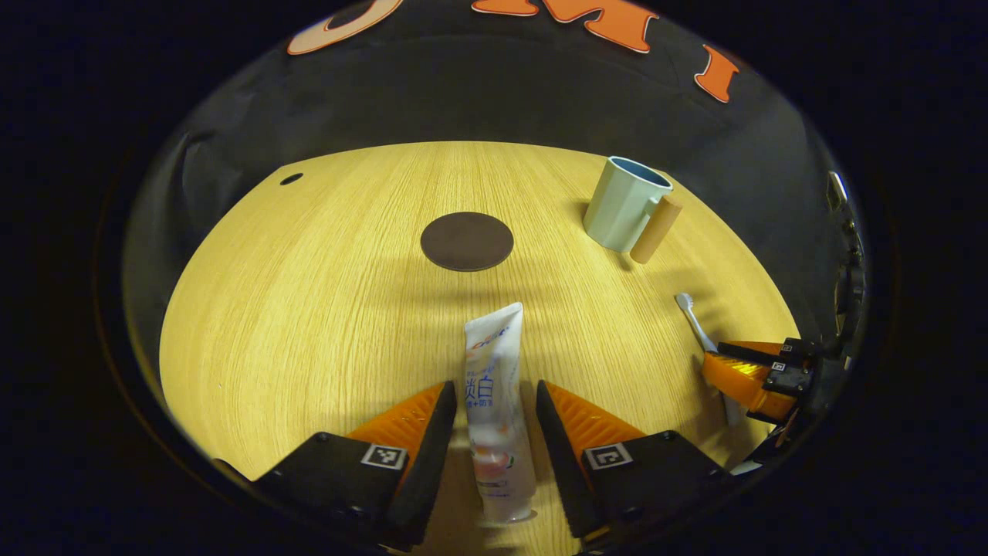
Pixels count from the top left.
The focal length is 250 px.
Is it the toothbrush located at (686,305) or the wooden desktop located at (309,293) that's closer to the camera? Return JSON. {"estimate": "wooden desktop"}
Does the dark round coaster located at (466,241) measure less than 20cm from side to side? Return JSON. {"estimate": true}
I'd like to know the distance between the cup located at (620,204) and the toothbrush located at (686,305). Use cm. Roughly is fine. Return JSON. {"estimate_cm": 13}
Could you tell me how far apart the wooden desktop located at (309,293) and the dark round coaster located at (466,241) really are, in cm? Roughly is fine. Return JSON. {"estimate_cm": 15}
